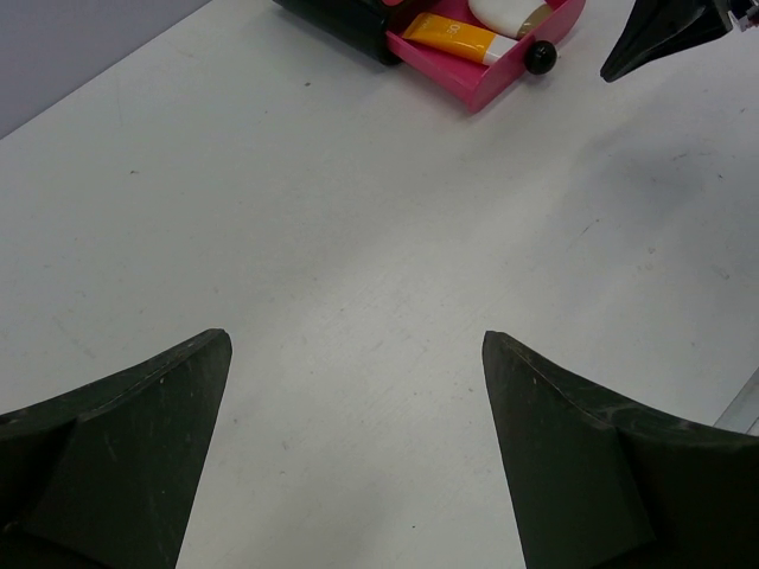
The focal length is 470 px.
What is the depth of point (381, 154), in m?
0.451
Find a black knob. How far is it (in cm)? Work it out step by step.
Pixel: (541, 56)
Endpoints: (530, 47), (551, 68)
Span in pixels = √((551 - 530)² + (68 - 47)²) = 30 px
Real span ≈ 2.8 cm
Depth = focal length × real span / span in pixels = 470 × 2.8 / 30 = 43.9 cm
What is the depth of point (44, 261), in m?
0.447
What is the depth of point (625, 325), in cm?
35.2
